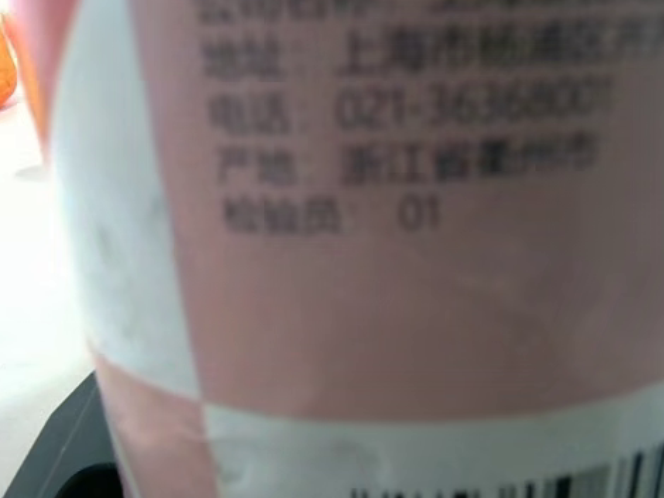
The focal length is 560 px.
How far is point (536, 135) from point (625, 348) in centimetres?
2.3

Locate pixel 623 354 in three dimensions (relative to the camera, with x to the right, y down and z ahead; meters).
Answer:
(0.026, 0.009, 0.048)

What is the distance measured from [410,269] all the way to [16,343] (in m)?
0.135

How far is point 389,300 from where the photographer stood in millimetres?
45

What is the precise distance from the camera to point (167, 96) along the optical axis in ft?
0.143

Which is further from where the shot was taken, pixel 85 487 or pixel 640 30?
pixel 85 487

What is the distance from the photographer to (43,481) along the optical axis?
5.8 centimetres

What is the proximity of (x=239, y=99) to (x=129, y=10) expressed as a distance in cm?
1.1

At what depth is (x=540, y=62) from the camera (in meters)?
0.038

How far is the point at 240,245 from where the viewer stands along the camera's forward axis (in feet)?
0.152

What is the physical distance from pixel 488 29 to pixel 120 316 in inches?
1.66

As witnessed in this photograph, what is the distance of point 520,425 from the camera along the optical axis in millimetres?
48

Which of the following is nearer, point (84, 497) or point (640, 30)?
point (640, 30)

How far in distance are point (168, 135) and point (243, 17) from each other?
1.1cm

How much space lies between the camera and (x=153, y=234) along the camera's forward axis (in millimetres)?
50

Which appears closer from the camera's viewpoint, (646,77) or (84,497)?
(646,77)

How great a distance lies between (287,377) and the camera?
0.049m

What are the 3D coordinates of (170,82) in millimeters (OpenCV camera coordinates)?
(-12, -13, 43)

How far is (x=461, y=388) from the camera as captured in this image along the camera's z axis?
4.7 centimetres

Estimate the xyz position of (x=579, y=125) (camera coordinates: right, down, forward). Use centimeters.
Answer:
(1.8, -0.9, 4.0)
